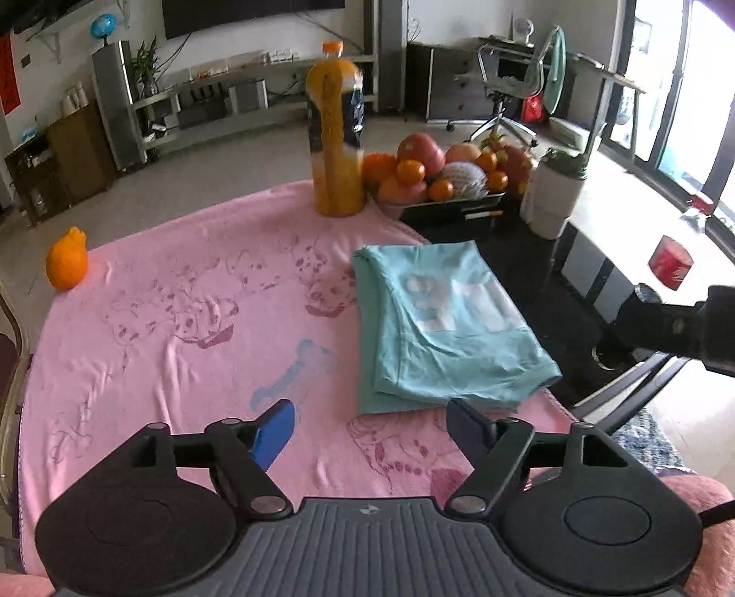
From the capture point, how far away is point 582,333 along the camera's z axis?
16.19 inches

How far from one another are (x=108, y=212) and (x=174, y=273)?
1.59 meters

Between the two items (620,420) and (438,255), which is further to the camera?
(438,255)

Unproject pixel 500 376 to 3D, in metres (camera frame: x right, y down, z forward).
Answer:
(0.143, 0.058, 0.356)

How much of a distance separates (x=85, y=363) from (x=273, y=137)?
2.00 metres

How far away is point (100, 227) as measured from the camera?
132.7 centimetres

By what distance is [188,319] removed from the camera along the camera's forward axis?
1.322 ft

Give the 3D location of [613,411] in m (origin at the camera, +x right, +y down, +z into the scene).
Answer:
(0.305, 0.109, 0.339)

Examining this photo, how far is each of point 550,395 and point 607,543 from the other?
35.5cm

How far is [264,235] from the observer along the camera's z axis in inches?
20.54

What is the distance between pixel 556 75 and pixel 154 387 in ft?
6.94

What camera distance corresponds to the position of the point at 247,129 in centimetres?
201.1

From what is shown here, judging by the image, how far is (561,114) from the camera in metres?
2.15

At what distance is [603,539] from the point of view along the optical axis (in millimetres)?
42

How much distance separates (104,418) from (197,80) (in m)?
2.16

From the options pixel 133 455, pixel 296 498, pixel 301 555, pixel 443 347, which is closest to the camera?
pixel 301 555

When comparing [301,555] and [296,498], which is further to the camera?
[296,498]

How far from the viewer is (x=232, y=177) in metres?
1.54

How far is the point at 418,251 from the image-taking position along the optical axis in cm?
48.5

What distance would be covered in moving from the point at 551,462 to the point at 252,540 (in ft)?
0.25

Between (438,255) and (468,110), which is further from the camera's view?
(468,110)

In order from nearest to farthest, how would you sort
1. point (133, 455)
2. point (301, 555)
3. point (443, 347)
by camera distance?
point (301, 555), point (133, 455), point (443, 347)

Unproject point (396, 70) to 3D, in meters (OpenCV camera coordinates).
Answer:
(0.180, -1.743, 1.875)
